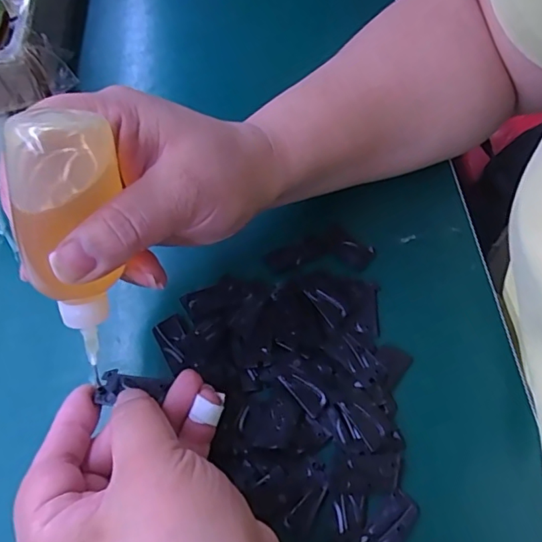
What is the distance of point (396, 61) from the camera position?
0.293m

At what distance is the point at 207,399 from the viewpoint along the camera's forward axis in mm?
255

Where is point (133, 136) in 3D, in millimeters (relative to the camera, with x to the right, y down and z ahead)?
(-57, -56, 227)

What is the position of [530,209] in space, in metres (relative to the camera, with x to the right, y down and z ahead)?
(0.121, -0.029, 0.245)

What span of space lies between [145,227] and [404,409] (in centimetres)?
16.0

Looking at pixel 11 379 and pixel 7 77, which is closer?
pixel 11 379

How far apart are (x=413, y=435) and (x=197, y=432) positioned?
0.351 ft

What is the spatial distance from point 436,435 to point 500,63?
213 mm

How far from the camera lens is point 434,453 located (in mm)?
266

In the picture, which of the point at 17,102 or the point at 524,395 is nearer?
the point at 524,395

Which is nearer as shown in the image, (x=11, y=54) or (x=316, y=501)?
(x=316, y=501)

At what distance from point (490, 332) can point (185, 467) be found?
0.182 m

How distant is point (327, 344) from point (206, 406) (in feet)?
0.241

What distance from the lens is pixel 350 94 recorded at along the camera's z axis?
28.3cm

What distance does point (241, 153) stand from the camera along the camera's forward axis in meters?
0.244

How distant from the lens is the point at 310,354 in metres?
0.286

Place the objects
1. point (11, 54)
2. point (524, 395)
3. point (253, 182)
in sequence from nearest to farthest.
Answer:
1. point (253, 182)
2. point (524, 395)
3. point (11, 54)

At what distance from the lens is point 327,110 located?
27.9cm

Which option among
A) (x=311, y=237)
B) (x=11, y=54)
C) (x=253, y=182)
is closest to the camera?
(x=253, y=182)

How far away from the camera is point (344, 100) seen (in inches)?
11.09

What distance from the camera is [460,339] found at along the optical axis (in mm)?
292

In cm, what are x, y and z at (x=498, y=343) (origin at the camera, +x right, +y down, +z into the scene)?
(12.5, 4.0, 29.0)

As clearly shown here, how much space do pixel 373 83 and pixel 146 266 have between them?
15.6cm
